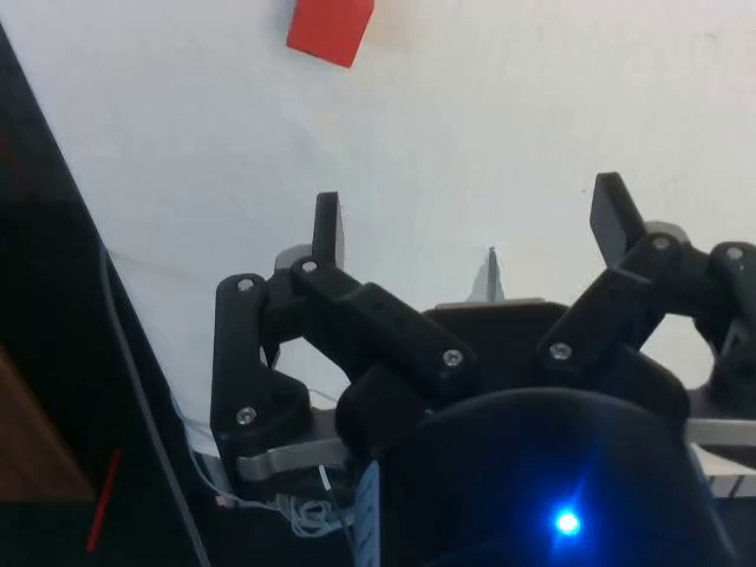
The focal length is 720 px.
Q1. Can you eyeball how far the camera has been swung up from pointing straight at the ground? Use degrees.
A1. 45

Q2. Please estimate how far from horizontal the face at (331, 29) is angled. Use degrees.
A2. 3

